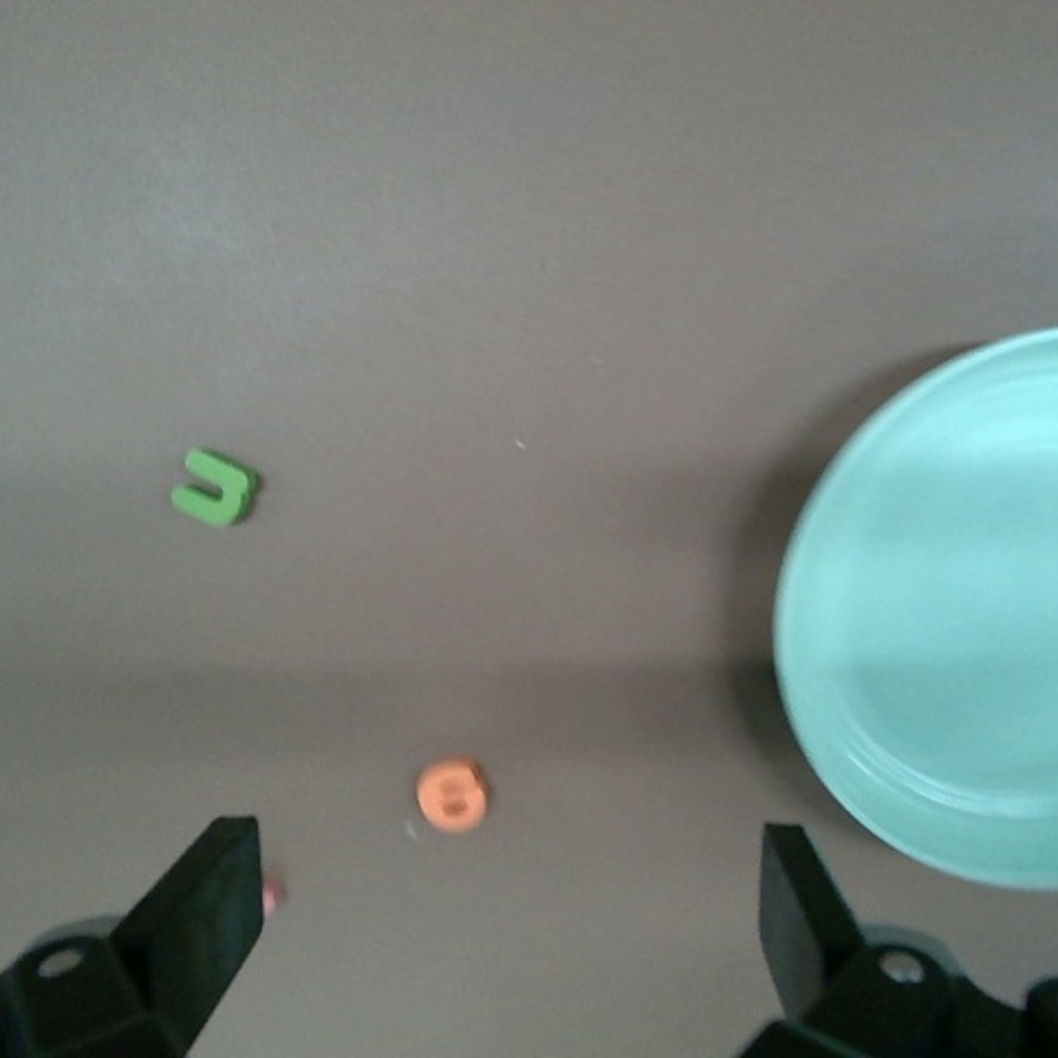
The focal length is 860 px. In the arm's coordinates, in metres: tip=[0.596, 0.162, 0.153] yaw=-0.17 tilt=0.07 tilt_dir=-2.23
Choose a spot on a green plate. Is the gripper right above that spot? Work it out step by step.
Green plate: at (1043, 607)
Going straight down, the gripper lands at: (555, 618)
Error right in the picture ≈ 0.178 m
Error up in the picture ≈ 0.004 m
Picture right, in the arm's axes = (cos(yaw), sin(yaw)) = (cos(-0.17), sin(-0.17)) = (0.986, -0.169)
Picture up, in the arm's axes = (-sin(yaw), cos(yaw)) = (0.169, 0.986)
Move = error right × picture right + error up × picture up = 0.178 × (0.986, -0.169) + 0.004 × (0.169, 0.986) = (0.176, -0.026) m
New position = tip + move = (0.596, 0.162) + (0.176, -0.026) = (0.772, 0.136) m
Distance to move = √(0.176² + (-0.026)²) = 0.178 m
Lined up (within 0.02 m)? 0.178 ≥ 0.02, so no
